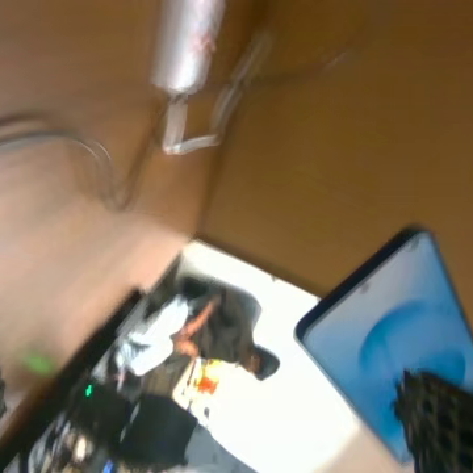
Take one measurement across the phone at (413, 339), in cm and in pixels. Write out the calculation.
Physical size ≈ 7.2 cm
Edge pixels: (344, 396), (459, 302)
Size in pixels = √((459 - 344)² + (396 - 302)²) = 149 px
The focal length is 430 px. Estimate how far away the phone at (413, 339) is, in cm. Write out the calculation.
Depth = focal length · physical size / size in pixels = 430 · 7.2 / 149 = 20.8 cm
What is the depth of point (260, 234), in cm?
94.2
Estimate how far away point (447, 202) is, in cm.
76.1
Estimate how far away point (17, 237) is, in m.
0.322
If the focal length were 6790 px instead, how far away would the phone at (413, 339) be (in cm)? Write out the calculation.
Depth = focal length · physical size / size in pixels = 6790 · 7.2 / 149 = 328.1 cm
